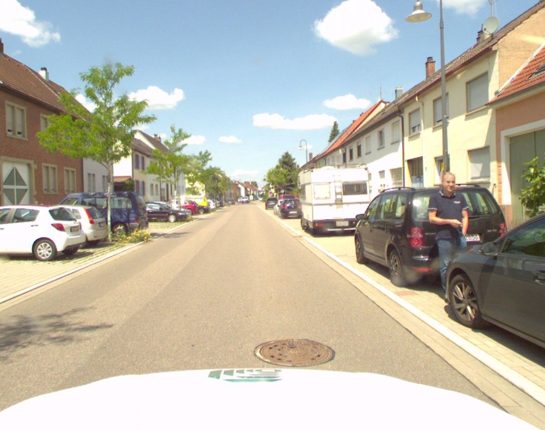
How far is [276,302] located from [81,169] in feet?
94.9

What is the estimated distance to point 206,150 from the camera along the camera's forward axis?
178ft

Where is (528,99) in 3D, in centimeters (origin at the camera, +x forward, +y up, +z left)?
(1523, 374, -827)

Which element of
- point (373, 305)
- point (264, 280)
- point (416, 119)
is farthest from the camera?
point (416, 119)

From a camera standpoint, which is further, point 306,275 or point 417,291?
point 306,275

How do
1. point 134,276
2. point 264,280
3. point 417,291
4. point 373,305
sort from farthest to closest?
1. point 134,276
2. point 264,280
3. point 417,291
4. point 373,305

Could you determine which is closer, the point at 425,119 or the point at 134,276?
the point at 134,276

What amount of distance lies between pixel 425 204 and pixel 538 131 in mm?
10695

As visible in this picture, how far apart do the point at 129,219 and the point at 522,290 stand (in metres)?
16.6

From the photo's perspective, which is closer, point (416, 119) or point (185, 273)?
point (185, 273)

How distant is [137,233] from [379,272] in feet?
36.0

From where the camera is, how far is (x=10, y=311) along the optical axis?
21.1 ft

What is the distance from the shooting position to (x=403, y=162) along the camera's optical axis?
92.3ft

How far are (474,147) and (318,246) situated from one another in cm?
902

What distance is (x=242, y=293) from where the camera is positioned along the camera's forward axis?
7.33m

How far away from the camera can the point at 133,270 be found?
33.2 ft

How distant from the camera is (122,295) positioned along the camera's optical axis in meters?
7.24

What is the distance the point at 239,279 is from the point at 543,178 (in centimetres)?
648

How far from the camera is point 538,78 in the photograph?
14597 millimetres

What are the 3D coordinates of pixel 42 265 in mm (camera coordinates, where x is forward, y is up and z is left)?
(11098, -1257, 5880)

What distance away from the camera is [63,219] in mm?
12856

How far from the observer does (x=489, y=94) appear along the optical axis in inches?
697

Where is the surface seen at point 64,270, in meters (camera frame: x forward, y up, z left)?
(10.30, -1.29, 4.93)
